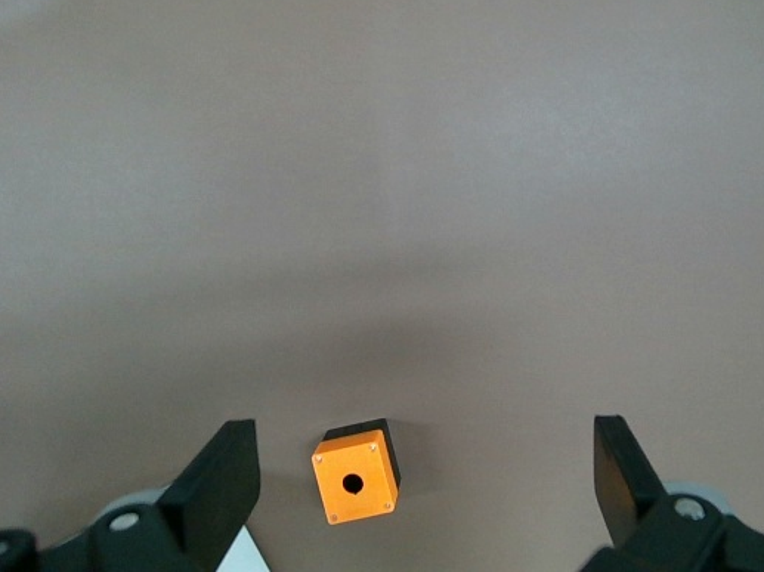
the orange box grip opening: 8 centimeters.
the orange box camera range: 59 centimeters.
